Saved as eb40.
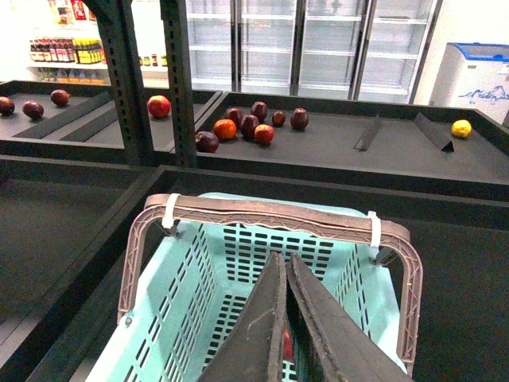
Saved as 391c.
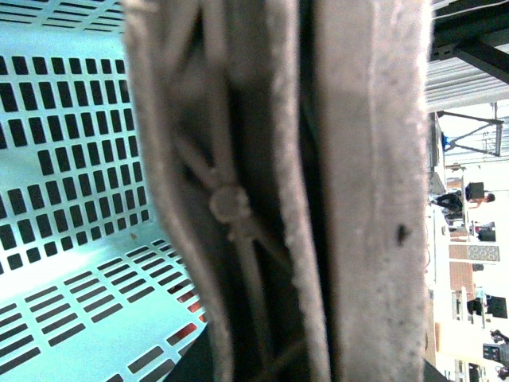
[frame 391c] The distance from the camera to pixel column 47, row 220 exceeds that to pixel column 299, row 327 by 1.9 inches.
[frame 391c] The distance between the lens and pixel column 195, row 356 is 2.6 inches.
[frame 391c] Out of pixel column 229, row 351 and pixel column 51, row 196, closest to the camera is pixel column 229, row 351.
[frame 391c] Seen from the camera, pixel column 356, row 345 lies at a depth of 2.4 inches.
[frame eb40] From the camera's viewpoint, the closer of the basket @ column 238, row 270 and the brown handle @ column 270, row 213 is the brown handle.
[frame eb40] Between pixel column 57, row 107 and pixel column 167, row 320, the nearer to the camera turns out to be pixel column 167, row 320.
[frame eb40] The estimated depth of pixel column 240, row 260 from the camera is 21.9 inches.
